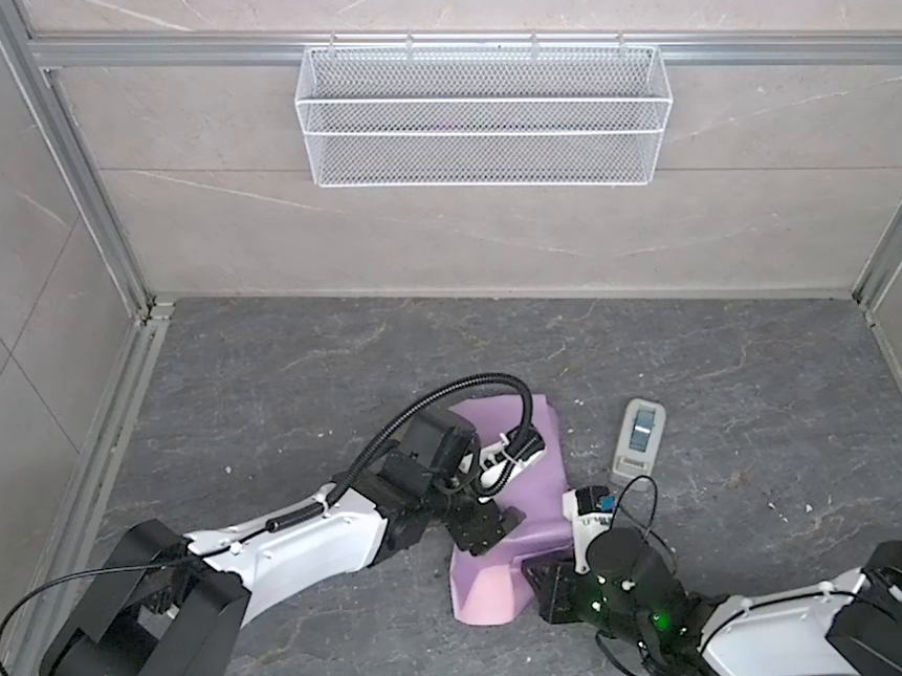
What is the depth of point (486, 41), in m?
0.910
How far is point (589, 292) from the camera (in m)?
1.247
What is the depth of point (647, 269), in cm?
123.1
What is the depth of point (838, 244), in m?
1.194
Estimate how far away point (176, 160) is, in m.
1.067
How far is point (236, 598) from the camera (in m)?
0.467
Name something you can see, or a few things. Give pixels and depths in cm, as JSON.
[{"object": "white wire mesh basket", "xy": [602, 123], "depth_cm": 90.1}, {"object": "white tape dispenser", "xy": [638, 443], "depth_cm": 100.9}]
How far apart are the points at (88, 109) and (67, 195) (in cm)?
13.0
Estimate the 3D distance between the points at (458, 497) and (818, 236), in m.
0.767
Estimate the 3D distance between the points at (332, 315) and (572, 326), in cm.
37.9
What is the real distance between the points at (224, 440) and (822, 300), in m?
0.962
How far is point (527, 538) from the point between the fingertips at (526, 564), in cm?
4.6
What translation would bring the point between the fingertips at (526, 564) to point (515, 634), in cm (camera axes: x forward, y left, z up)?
-1.9, 1.4, -7.6
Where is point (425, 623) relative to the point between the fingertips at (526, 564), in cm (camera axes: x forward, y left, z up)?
-1.0, 11.9, -6.6
